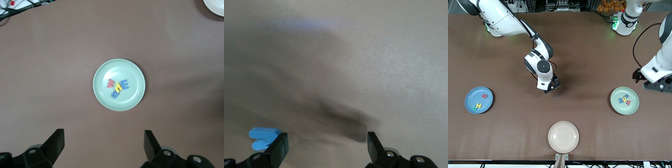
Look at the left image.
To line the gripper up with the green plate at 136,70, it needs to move 9.7cm right.
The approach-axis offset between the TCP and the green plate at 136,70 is 34.7cm.
